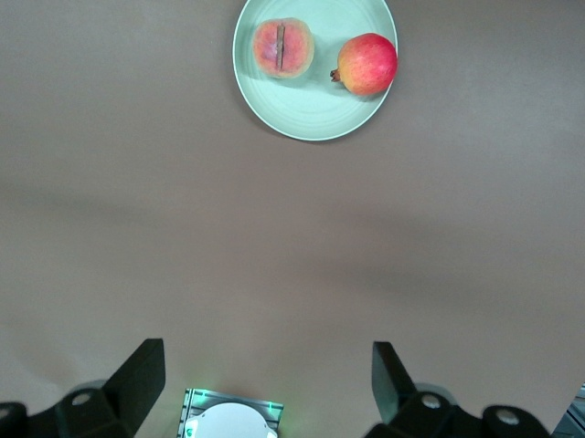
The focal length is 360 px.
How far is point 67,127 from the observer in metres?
0.528

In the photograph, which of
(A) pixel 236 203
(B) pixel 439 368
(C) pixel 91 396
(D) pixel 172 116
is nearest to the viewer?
(C) pixel 91 396

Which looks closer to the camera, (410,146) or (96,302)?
(410,146)

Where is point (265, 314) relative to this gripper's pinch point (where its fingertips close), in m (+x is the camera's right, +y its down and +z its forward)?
(-0.042, 0.110, 0.474)

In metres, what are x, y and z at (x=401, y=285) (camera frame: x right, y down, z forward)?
(0.189, 0.115, 0.625)

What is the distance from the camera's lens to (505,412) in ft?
0.315

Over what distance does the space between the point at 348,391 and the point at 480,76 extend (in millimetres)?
606

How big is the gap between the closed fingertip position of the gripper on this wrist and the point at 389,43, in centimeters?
42.5

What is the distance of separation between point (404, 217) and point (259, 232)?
0.242m

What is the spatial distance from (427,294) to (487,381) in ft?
0.817

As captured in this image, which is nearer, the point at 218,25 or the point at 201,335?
the point at 218,25

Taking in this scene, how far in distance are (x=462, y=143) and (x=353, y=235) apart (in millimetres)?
223

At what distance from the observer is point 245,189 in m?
0.564

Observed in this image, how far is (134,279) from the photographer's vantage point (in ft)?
2.004

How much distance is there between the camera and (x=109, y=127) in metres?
0.529

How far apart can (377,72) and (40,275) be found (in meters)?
0.633

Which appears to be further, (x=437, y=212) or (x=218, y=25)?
(x=437, y=212)

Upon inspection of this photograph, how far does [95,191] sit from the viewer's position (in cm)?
56.0

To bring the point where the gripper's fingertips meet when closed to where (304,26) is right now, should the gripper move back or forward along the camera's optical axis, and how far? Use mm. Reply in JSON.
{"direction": "forward", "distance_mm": 271}

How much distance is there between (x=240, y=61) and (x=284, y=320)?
17.16 inches

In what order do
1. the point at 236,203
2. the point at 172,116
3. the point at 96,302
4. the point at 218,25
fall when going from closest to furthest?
the point at 218,25 → the point at 172,116 → the point at 236,203 → the point at 96,302

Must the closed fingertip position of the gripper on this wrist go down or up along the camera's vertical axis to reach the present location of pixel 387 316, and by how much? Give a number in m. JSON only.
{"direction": "down", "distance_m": 0.115}

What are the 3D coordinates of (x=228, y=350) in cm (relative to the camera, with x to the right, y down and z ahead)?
(-12.5, 24.5, 66.1)

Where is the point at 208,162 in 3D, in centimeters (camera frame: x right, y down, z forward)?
(-13.4, -9.0, 54.9)

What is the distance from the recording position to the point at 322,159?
55.2 centimetres

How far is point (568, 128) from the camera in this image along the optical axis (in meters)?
0.544

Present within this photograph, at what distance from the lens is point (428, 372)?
2.254 feet
